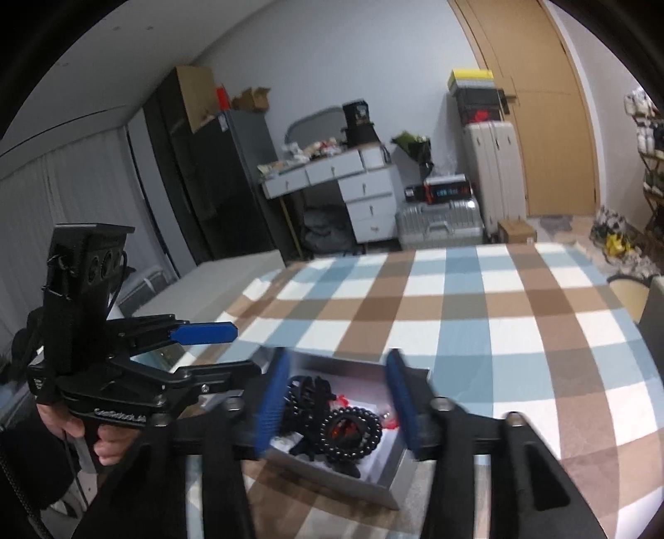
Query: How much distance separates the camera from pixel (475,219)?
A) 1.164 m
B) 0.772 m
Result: A) 1.164 m
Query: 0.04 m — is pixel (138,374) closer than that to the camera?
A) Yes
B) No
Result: B) No
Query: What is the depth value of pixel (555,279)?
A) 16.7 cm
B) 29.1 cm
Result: B) 29.1 cm
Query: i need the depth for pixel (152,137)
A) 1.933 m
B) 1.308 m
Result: A) 1.933 m
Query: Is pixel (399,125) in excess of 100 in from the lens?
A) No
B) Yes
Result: A) No
